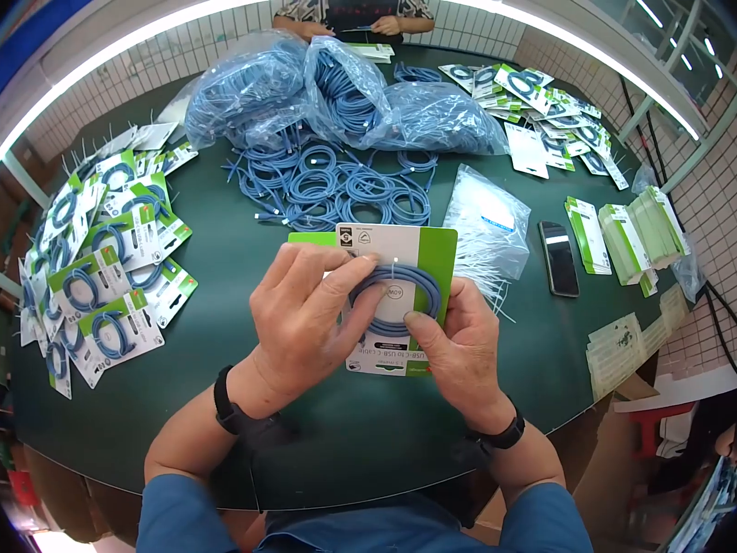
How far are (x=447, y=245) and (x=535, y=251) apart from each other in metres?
0.365

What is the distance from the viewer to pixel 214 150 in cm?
53.5

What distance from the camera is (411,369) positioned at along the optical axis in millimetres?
306

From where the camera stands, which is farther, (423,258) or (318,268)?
(423,258)

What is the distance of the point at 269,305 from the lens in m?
0.201

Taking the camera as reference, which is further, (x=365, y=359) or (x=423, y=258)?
(x=365, y=359)

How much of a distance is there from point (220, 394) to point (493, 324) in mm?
267

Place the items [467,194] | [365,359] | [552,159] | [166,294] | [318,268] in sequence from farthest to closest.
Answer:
[552,159] → [467,194] → [166,294] → [365,359] → [318,268]

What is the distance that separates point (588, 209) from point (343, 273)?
26.96 inches

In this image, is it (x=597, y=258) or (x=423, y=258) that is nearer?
(x=423, y=258)

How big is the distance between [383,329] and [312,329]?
0.089 m

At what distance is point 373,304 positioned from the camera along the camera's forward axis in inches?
9.28

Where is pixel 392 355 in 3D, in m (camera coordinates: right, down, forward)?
(0.026, 0.084, 0.295)

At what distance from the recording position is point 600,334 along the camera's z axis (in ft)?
1.360

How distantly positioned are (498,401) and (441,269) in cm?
14.8

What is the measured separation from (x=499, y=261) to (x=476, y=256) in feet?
0.144

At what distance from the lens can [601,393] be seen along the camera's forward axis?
0.365m

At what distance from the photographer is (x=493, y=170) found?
0.557m

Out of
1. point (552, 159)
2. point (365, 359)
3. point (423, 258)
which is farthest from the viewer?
point (552, 159)

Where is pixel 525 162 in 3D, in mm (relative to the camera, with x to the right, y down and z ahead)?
(377, -272, 565)

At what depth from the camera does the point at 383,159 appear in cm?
56.3

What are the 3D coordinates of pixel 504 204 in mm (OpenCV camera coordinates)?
(252, -132, 470)

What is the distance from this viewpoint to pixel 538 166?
1.832 ft
